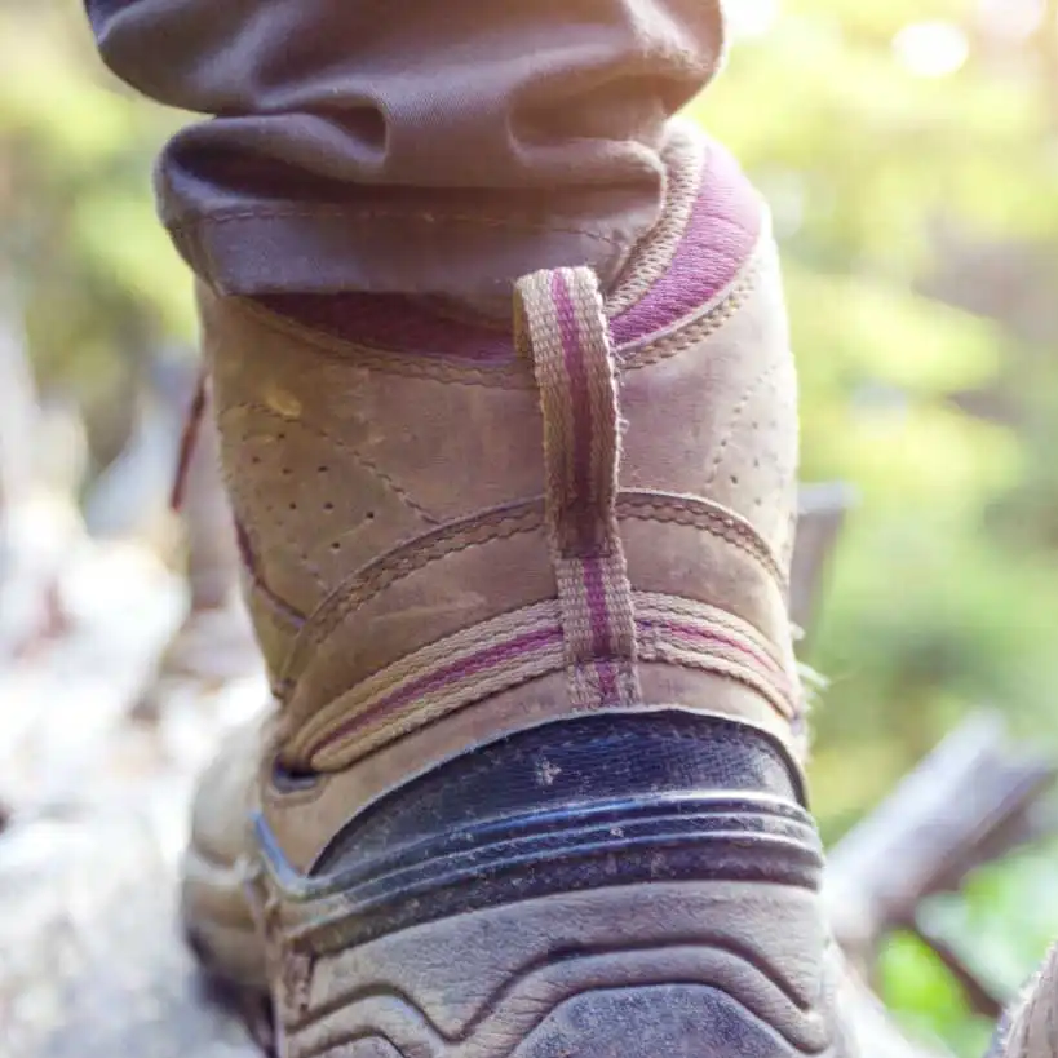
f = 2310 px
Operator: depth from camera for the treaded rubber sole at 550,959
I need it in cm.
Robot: Relative to the camera, the treaded rubber sole at 550,959 sits at a depth of 37.0 centimetres.
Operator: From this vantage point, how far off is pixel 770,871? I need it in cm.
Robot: From the lens, pixel 770,871 is about 38.6 centimetres away.
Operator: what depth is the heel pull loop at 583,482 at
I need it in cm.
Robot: Relative to the camera, the heel pull loop at 583,482 sits at a depth of 37.9 centimetres.
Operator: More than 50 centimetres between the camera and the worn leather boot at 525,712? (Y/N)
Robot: N
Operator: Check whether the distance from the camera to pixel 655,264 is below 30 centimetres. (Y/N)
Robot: N
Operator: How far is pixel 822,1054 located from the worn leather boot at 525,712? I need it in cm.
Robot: A straight line from pixel 822,1054 to the worn leather boot at 525,712 would be 7.5 centimetres long.
